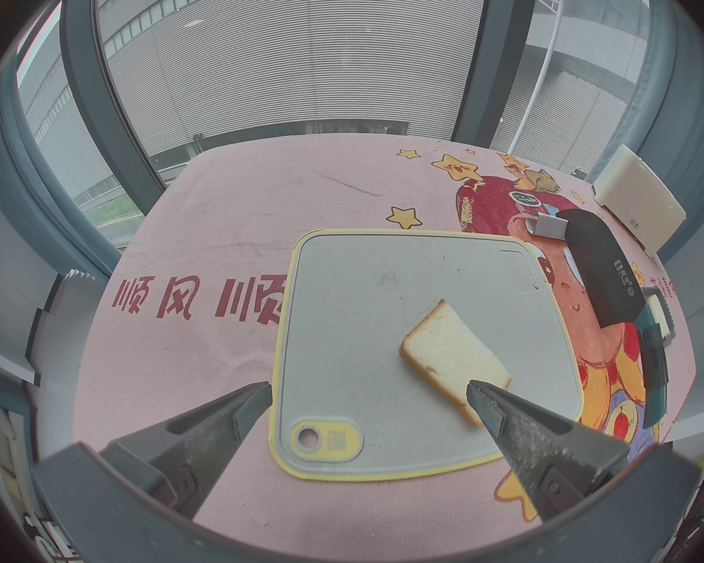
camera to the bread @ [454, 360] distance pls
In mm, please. Estimated at 123 mm.
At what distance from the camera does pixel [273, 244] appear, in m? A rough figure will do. The depth is 0.20 m.
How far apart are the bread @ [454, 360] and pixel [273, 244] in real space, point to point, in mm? It comes to 186 mm.
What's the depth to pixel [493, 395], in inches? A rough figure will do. 3 in.
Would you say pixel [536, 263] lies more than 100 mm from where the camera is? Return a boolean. True
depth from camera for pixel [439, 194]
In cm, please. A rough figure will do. That's 24 cm.
